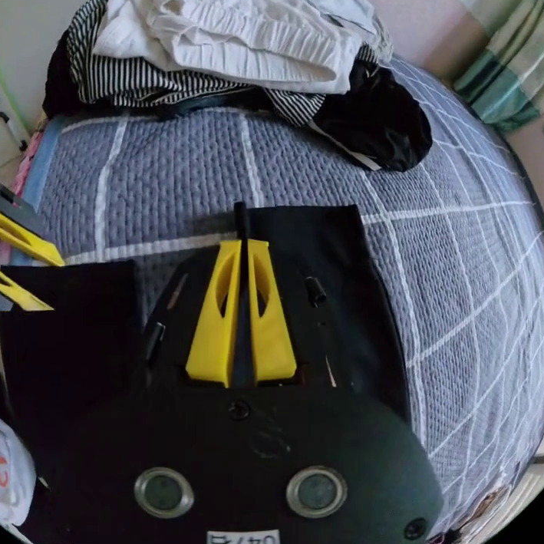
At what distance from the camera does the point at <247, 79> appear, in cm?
Close to 18.3cm.
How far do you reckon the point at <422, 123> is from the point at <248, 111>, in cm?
I get 27.3cm.
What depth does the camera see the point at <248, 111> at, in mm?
Looks like 250mm.
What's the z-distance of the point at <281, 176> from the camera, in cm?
The point at <281, 176> sits about 23.6cm away.
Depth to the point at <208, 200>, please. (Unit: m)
I'd estimate 0.205m.
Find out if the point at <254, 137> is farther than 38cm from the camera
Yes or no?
No
